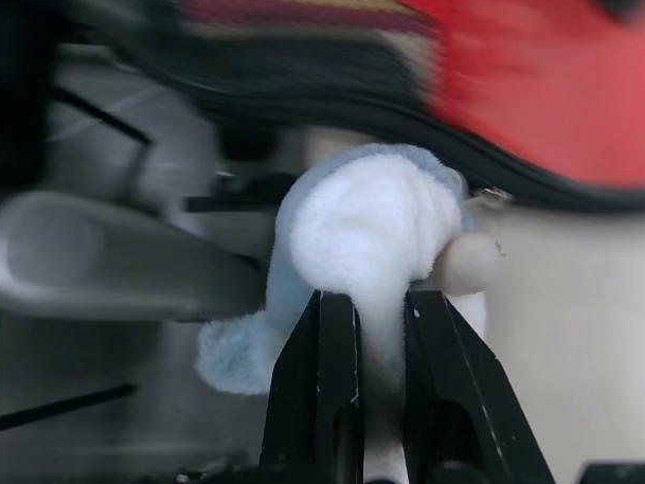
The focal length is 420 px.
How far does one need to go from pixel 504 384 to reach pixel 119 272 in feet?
1.109

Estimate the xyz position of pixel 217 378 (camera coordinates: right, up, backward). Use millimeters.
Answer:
(-26, -33, -101)

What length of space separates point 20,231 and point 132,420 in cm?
70.9

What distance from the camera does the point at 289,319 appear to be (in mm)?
95

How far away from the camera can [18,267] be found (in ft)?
0.903

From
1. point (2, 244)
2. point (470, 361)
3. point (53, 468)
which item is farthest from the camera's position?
point (53, 468)

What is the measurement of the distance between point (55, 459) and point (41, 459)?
0.027m

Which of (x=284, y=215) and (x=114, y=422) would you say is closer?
(x=284, y=215)

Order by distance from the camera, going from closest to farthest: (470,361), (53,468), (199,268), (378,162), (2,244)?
(470,361), (378,162), (2,244), (199,268), (53,468)

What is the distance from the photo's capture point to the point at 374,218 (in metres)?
0.085

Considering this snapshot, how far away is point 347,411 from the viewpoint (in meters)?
0.060

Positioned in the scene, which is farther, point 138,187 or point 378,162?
point 138,187

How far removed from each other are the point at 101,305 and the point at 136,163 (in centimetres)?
62.9

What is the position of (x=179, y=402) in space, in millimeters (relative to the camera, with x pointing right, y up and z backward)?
(-295, -333, -854)

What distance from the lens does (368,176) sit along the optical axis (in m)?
0.089

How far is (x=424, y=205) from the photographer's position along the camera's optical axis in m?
0.093

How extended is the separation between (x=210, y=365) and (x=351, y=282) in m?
0.046

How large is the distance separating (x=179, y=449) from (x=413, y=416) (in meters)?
0.916

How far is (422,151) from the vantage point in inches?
4.81

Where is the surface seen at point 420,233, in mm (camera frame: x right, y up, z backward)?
(21, 2, -90)

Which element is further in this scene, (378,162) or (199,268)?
(199,268)

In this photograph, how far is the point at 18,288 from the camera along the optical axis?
0.278 metres

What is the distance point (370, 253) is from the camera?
81 mm
